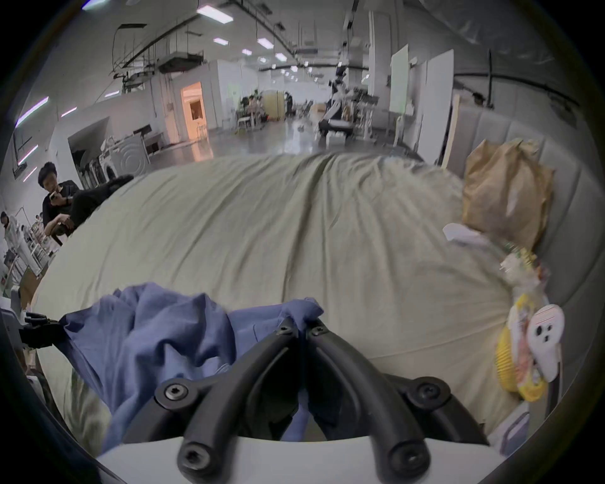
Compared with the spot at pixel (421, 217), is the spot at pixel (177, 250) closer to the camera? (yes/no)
yes
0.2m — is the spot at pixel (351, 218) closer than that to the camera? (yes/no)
no
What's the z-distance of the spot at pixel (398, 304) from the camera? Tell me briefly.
The scene depth at the spot at pixel (398, 304) is 0.225m.
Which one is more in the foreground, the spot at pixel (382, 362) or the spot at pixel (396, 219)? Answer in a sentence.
Of the spot at pixel (382, 362) and the spot at pixel (396, 219), the one in front from the camera's view is the spot at pixel (382, 362).
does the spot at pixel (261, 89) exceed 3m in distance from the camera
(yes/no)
yes
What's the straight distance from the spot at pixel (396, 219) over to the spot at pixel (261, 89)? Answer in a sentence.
The direct distance between the spot at pixel (396, 219) and the spot at pixel (261, 89) works out to 7.169m.
